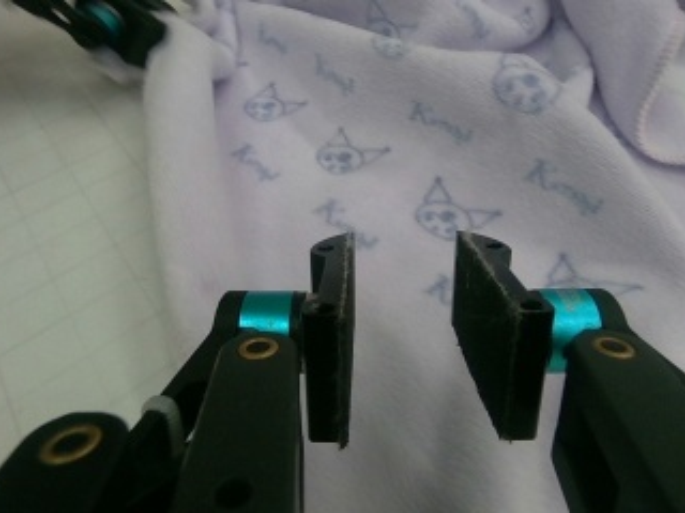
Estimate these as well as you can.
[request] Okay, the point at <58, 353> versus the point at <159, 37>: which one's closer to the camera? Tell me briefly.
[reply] The point at <58, 353>, it seems.
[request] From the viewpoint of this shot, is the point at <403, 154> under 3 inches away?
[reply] nope
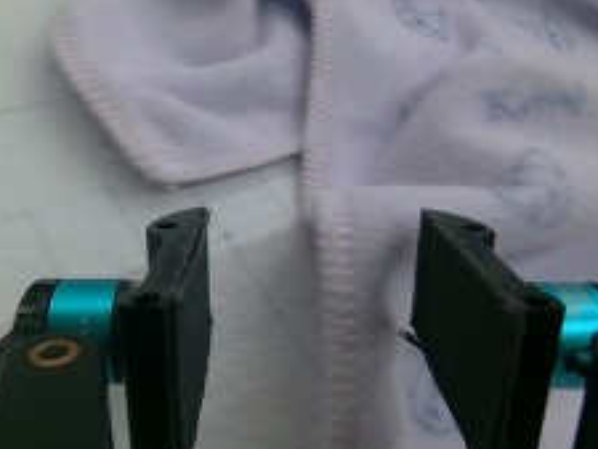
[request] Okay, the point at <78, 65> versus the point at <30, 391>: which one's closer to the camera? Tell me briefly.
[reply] The point at <30, 391>, it seems.
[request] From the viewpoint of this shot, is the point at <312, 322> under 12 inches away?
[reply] yep
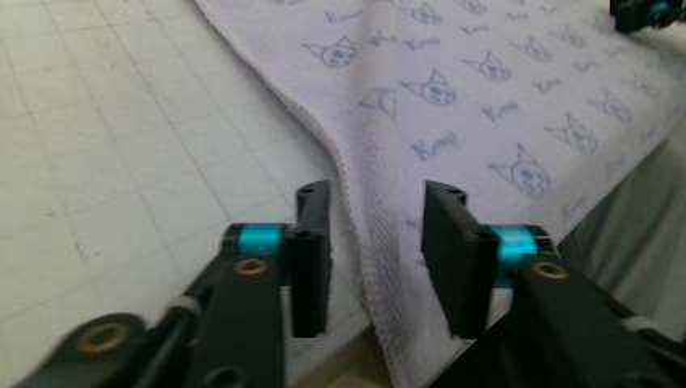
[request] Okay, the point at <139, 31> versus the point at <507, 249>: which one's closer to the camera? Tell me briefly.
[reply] The point at <507, 249>, it seems.
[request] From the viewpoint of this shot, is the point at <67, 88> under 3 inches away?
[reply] nope
